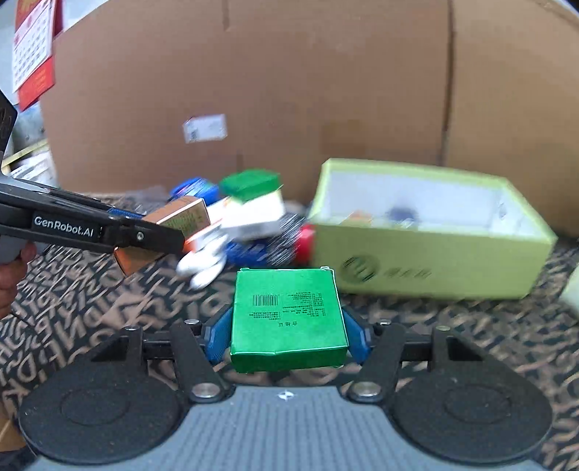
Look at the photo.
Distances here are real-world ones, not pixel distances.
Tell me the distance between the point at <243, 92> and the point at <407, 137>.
10.3 in
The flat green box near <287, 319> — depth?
4.8 in
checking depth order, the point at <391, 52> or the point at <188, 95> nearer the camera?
the point at <391, 52>
